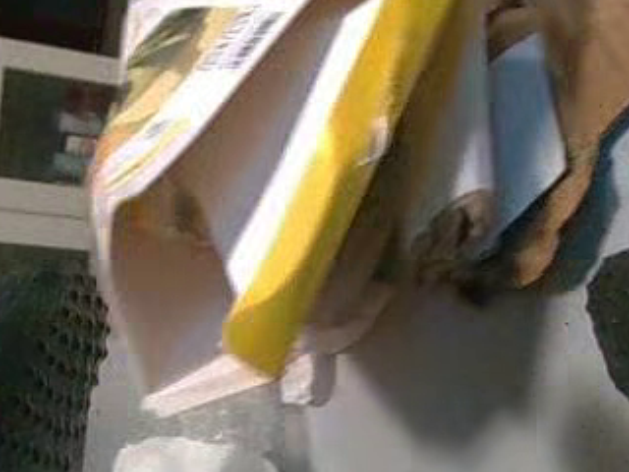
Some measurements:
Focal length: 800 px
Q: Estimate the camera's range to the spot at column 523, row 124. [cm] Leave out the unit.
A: 16
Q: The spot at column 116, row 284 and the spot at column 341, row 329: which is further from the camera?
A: spot at column 341, row 329
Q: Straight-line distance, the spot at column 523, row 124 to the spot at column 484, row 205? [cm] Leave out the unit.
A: 2
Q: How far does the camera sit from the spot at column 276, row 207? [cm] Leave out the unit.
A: 18
